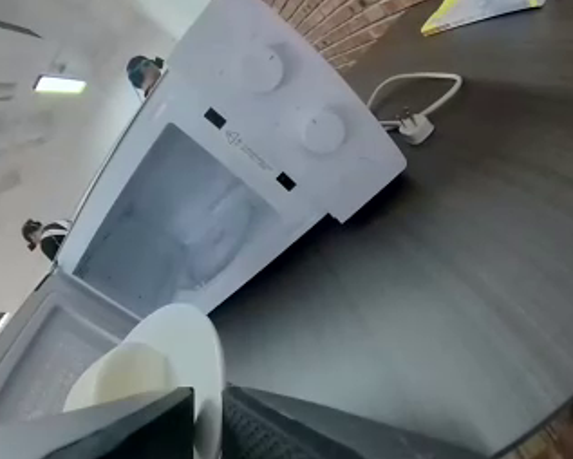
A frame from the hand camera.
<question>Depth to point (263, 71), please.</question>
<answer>Close to 8.4 in.</answer>
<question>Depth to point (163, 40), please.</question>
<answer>Close to 148.2 in.</answer>
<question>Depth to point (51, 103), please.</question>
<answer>Close to 130.3 in.</answer>
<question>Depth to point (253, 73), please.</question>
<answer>Close to 8.4 in.</answer>
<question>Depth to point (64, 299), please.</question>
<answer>Close to 11.5 in.</answer>
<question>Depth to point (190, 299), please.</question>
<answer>Close to 15.9 in.</answer>
